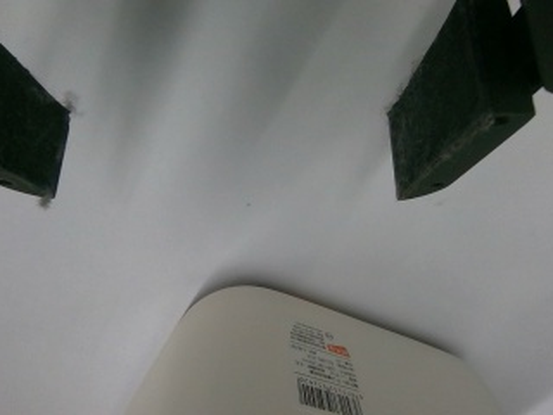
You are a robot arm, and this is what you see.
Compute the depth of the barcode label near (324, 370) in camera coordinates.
13.4cm
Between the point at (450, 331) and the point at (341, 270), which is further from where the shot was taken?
The point at (450, 331)
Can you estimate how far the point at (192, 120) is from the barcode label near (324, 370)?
10.2cm
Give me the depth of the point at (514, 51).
6.3cm
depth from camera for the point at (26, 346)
18.6cm
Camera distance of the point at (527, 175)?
15.9cm
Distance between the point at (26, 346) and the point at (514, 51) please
22.9cm
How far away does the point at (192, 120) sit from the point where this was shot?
13.5cm
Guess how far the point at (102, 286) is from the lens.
17.0cm
